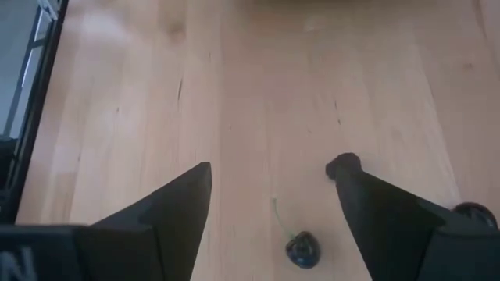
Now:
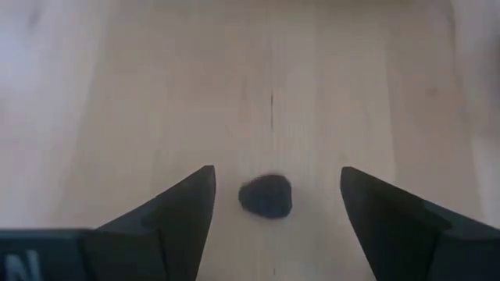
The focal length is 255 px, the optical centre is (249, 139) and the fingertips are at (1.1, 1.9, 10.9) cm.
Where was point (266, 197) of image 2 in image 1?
[345, 167]
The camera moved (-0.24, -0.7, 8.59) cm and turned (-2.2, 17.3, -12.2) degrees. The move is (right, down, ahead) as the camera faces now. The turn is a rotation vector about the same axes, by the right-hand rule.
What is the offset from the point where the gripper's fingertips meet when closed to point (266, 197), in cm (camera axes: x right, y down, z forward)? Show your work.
Same point in image 1: (345, 167)
Lens distortion: small
Corrected for the turn = (345, 167) rotated by (2.2, -17.3, 12.2) degrees = (258, 166)
Parallax in y = 166 − 197 = -31 px
Pixels from centre = 166 − 139 = 27 px
Depth = (focal length × move down − pixels from centre × move ahead) / parallax = (255 × (-0.7) − 27 × 8.59) / (-31) = (-178.5 − 231.93) / (-31) = -410.43 / (-31) = 13.2 cm
Right of the camera = (x − centre x) × depth / focal length = (266 − 249) × 13.2 / 255 = 0.9 cm
Down from the camera = (y − centre y) × depth / focal length = (197 − 139) × 13.2 / 255 = 3.0 cm
Offset = (right, down, depth) − fingertips = (0.9, 3.0, 13.2) − (1.1, 1.9, 10.9) = (-0.2, 1.1, 2.3) cm
Between the fingers? no
